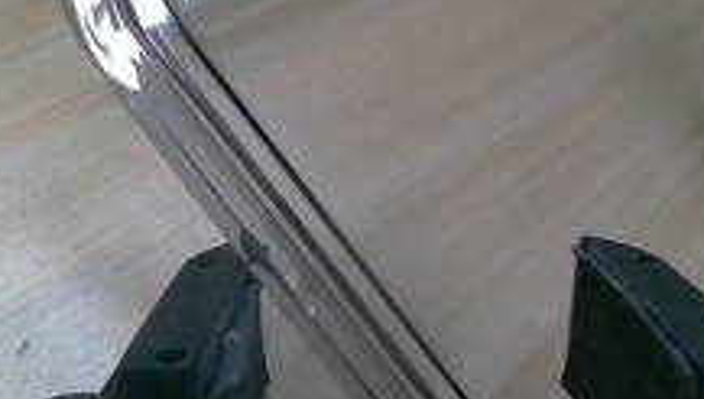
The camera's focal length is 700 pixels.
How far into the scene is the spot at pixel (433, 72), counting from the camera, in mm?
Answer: 159
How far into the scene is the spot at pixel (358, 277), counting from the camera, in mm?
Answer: 125
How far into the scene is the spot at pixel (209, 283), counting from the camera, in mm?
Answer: 83
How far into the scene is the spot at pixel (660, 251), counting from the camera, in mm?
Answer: 161
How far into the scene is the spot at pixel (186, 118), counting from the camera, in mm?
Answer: 127
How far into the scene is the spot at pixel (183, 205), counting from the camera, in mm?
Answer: 119
